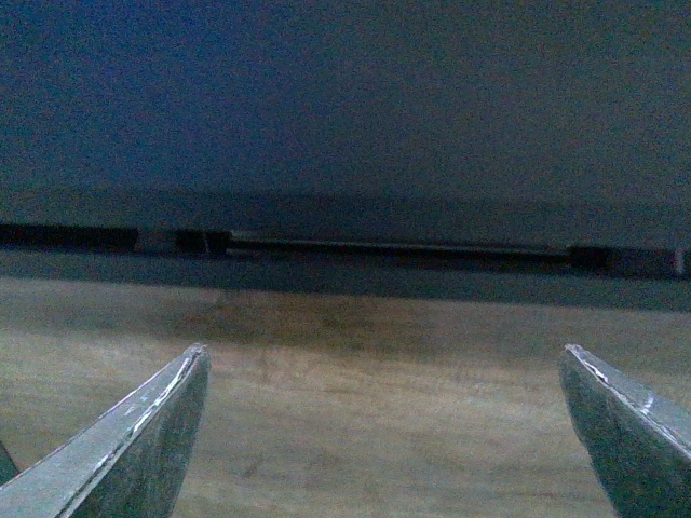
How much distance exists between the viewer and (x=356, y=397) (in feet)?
1.07

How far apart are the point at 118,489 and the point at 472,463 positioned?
31.4 cm

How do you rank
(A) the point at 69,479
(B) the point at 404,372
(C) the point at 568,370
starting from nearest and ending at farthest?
(A) the point at 69,479, (C) the point at 568,370, (B) the point at 404,372

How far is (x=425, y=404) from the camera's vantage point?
320mm

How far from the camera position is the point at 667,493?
0.235ft

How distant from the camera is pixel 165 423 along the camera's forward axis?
0.08 m

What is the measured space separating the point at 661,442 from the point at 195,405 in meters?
0.09

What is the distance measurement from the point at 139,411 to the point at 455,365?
0.871 feet

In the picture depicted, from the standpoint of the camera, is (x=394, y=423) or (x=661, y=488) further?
(x=394, y=423)

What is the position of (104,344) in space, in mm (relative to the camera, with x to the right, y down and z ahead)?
(-188, 63, 333)

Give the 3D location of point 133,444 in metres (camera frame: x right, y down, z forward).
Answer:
(-0.035, 0.030, 0.071)

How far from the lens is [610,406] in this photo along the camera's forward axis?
0.08m

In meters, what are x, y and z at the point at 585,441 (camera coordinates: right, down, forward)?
(0.052, 0.038, 0.092)

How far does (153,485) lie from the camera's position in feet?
0.26

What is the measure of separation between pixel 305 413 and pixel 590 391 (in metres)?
0.28

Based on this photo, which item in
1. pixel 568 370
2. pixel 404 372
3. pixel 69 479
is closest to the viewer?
pixel 69 479

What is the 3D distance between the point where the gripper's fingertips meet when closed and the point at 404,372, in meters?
0.23

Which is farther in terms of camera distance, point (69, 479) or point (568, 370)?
point (568, 370)

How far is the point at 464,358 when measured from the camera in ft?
1.01

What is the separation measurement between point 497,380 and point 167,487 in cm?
26.9

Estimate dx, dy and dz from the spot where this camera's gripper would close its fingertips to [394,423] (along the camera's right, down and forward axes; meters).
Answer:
(0.030, 0.101, 0.232)

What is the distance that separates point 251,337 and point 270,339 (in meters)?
0.01

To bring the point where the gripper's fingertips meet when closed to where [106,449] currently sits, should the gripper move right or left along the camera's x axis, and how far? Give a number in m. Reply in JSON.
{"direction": "left", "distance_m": 0.045}

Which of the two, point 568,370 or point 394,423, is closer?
point 568,370

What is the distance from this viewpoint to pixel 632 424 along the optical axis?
0.256ft

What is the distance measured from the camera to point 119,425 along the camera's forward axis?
0.236 ft

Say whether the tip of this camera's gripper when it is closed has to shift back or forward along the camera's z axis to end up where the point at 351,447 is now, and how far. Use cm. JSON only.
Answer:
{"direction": "forward", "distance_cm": 23.9}
